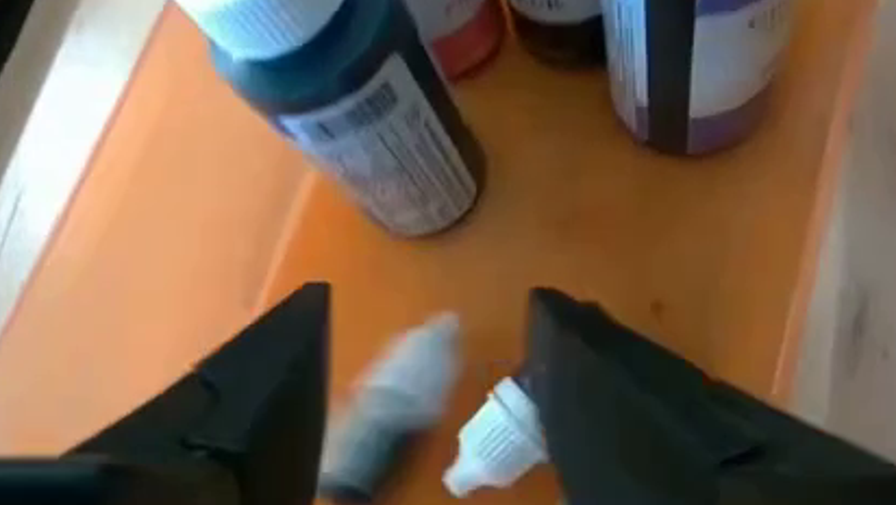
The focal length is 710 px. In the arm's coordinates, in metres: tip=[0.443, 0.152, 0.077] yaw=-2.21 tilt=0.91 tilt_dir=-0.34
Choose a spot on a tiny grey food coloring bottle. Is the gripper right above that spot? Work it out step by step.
Tiny grey food coloring bottle: pixel (394, 401)
Spot straight below the gripper: (497, 381)
Gap right in the image ≈ -0.025 m
Gap up in the image ≈ 0.000 m
Image right, in the arm's axes = (cos(yaw), sin(yaw)) = (cos(-2.21), sin(-2.21)) = (-0.597, -0.803)
Image up, in the arm's axes = (-sin(yaw), cos(yaw)) = (0.803, -0.597)
Move = gap right × image right + gap up × image up = -0.025 × (-0.597, -0.803) + 0.000 × (0.803, -0.597) = (0.015, 0.020) m
Target = tip + move = (0.443, 0.152) + (0.015, 0.020) = (0.458, 0.172) m
Distance to move = √(0.015² + 0.020²) = 0.025 m
Lined up (within 0.02 m)? 0.025 ≥ 0.02, so no
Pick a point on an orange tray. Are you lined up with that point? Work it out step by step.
Orange tray: pixel (146, 149)
Spot straight below the gripper: (497, 381)
Gap right in the image ≈ -0.109 m
Gap up in the image ≈ 0.087 m
Image right, in the arm's axes = (cos(yaw), sin(yaw)) = (cos(-2.21), sin(-2.21)) = (-0.597, -0.803)
Image up, in the arm's axes = (-sin(yaw), cos(yaw)) = (0.803, -0.597)
Move = gap right × image right + gap up × image up = -0.109 × (-0.597, -0.803) + 0.087 × (0.803, -0.597) = (0.135, 0.036) m
Target = tip + move = (0.443, 0.152) + (0.135, 0.036) = (0.578, 0.188) m
Distance to move = √(0.135² + 0.036²) = 0.140 m
Lined up (within 0.02 m)? 0.140 ≥ 0.02, so no
